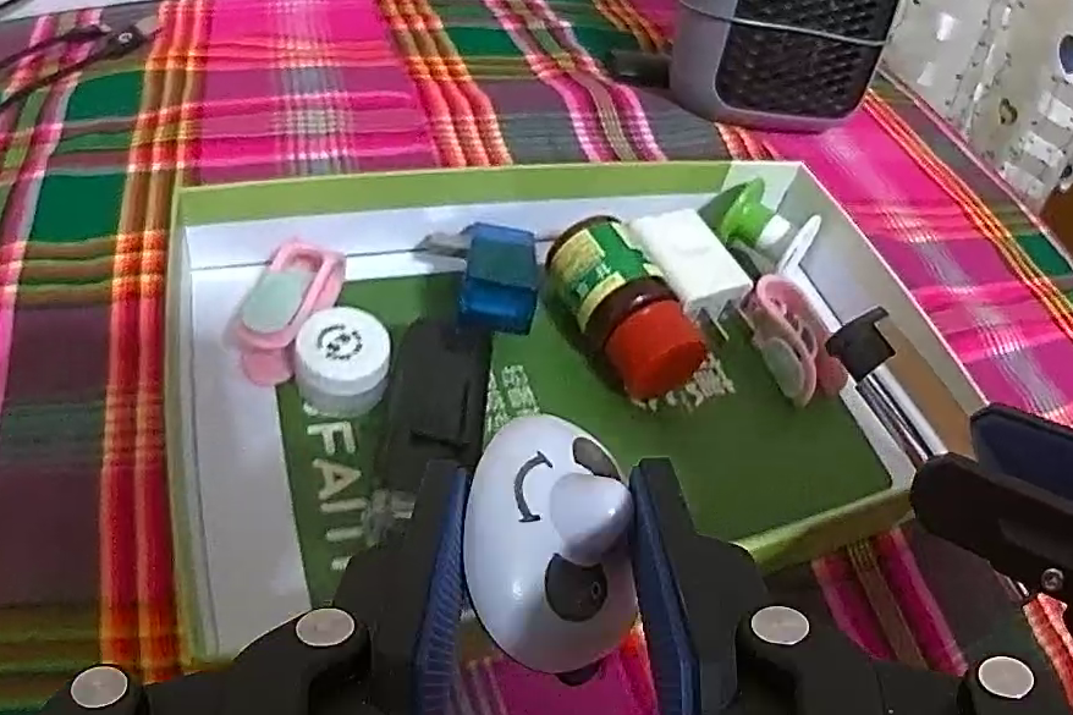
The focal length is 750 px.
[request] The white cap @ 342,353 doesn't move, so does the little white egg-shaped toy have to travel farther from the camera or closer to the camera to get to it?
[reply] farther
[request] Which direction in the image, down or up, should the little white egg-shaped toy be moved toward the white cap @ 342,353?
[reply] up
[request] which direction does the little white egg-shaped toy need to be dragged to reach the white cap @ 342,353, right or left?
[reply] left
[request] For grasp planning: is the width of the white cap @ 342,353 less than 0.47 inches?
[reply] nope
